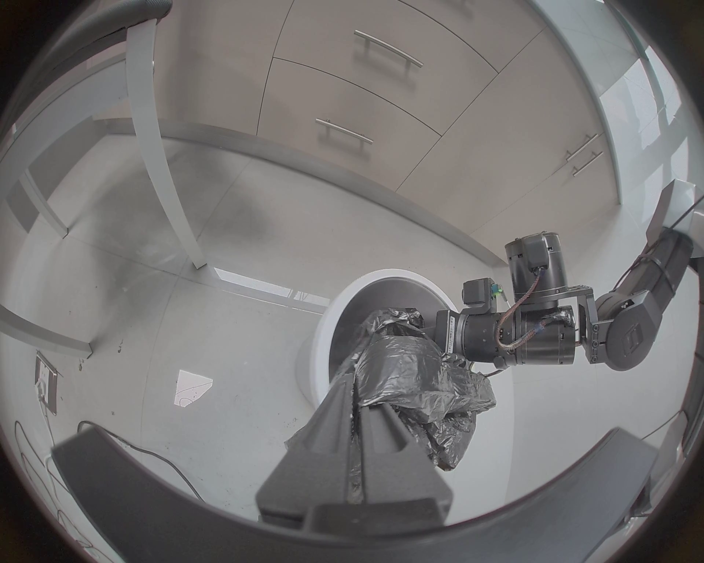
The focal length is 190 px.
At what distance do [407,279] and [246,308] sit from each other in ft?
1.049

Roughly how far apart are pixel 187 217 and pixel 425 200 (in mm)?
717

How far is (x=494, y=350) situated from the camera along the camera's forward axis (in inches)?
6.25

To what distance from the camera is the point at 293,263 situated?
0.447 m

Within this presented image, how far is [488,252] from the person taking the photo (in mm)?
869

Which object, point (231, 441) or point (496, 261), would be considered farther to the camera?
point (496, 261)

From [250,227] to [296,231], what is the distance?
4.68 inches

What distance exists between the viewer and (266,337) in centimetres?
35.5

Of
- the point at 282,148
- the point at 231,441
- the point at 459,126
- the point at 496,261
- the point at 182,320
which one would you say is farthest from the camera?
the point at 496,261

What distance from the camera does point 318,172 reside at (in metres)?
0.593

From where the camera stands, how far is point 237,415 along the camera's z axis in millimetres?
271

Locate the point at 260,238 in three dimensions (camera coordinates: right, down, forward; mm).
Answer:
(-226, -110, 432)

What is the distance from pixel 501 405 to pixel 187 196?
1.291 metres

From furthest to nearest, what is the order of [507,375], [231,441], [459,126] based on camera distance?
1. [507,375]
2. [459,126]
3. [231,441]

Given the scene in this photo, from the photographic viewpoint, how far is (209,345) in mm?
298

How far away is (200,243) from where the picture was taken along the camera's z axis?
358 millimetres

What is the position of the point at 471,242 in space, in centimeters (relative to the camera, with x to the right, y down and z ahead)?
(59.4, -20.1, 83.1)

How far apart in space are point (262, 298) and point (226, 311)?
81mm

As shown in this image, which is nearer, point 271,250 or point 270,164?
point 271,250

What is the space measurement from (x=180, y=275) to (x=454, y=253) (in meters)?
0.993

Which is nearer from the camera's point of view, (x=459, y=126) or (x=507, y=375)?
(x=459, y=126)

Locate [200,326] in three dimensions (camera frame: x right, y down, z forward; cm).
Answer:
(-29.6, 8.5, 30.4)

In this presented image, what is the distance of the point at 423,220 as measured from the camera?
756mm
